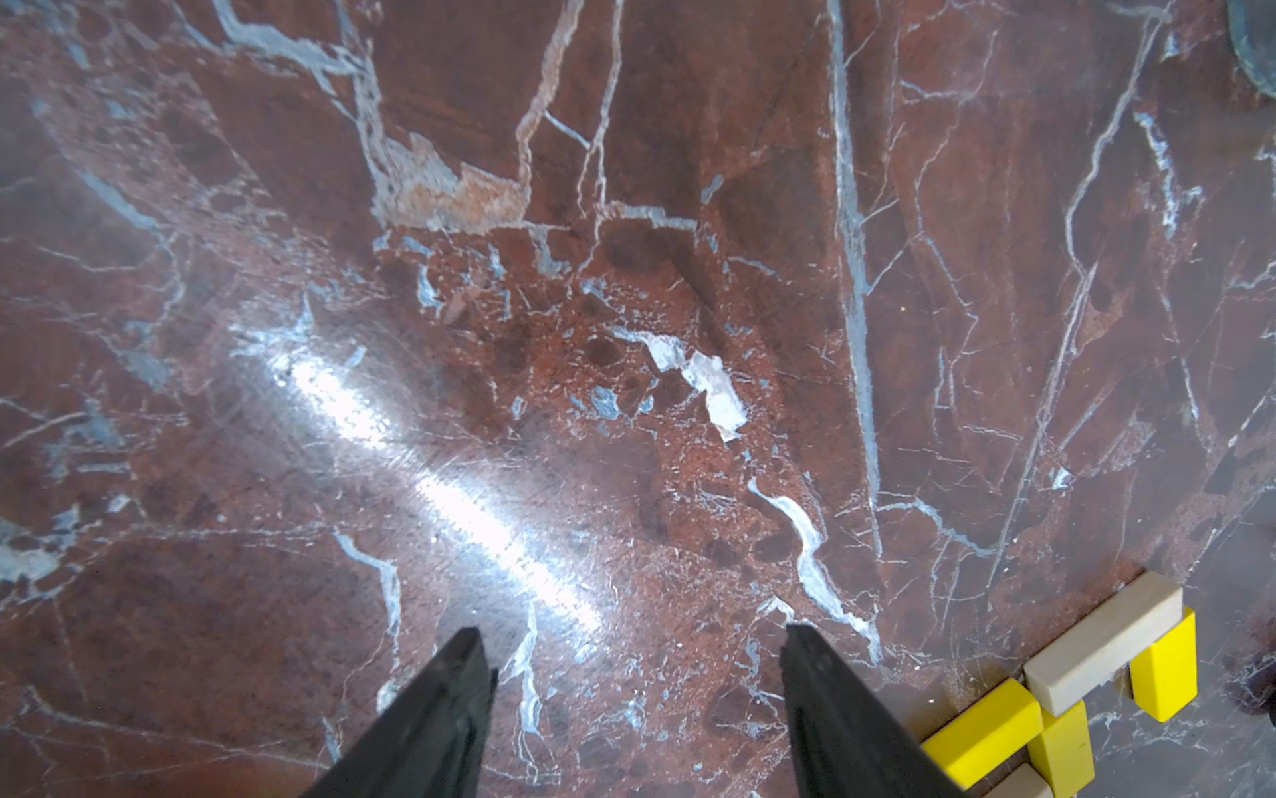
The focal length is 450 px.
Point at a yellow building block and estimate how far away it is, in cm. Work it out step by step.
Position in the image: (1061, 755)
Opposite edges: (1030, 758), (1090, 746)
Apparent size = sqrt((1090 - 1030)**2 + (758 - 746)**2) = 61 px
Physical size ~ 3.6 cm
Depth = focal length * physical size / apparent size = 450 * 3.6 / 61 = 26.6 cm
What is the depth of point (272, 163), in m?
0.10
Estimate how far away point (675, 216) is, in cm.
12.5
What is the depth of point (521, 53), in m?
0.10
